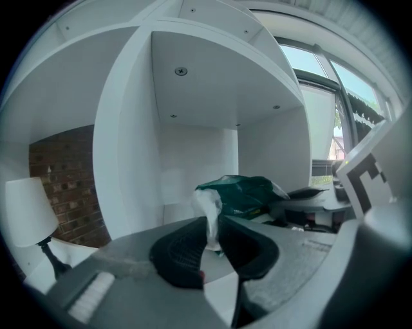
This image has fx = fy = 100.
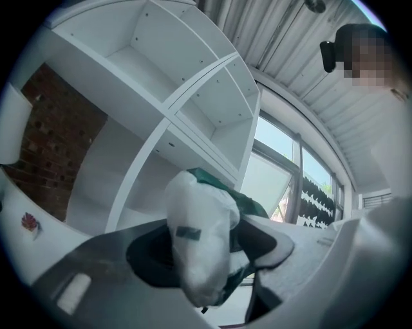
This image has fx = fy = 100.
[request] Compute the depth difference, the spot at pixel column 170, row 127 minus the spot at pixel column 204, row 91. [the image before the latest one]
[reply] My estimate is 4.7 inches.
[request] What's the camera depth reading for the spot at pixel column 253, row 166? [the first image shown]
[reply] That's 10.8 inches.
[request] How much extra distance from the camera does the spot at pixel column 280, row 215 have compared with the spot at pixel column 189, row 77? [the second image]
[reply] By about 27.1 inches.
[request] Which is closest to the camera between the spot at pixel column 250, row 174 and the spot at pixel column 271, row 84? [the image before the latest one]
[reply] Going with the spot at pixel column 271, row 84.
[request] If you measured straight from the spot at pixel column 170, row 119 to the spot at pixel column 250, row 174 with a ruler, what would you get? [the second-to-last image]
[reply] roughly 10.9 inches
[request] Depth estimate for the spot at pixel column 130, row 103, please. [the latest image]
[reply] Roughly 5.4 inches.
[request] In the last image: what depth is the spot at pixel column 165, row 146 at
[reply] Depth: 9.0 inches.
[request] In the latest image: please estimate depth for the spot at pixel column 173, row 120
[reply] Roughly 6.3 inches.
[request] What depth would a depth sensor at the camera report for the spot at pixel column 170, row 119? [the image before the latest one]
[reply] 8.8 inches.
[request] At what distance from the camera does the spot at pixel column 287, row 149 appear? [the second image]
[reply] Roughly 47.5 inches from the viewpoint.
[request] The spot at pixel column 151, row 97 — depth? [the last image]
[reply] Roughly 5.1 inches from the viewpoint.
